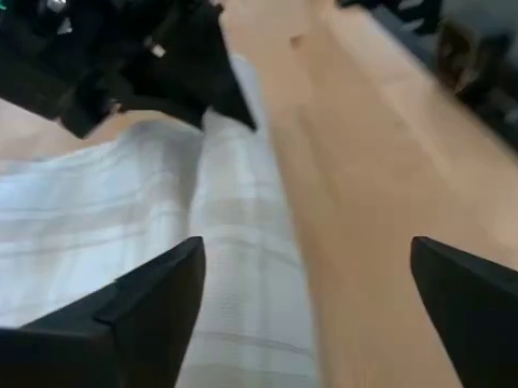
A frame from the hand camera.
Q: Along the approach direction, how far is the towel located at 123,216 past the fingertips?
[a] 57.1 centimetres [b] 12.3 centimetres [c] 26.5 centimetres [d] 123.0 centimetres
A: [b] 12.3 centimetres
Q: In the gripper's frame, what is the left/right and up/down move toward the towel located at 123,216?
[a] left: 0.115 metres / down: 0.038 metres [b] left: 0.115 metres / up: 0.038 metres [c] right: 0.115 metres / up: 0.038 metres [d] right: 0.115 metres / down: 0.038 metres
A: [a] left: 0.115 metres / down: 0.038 metres
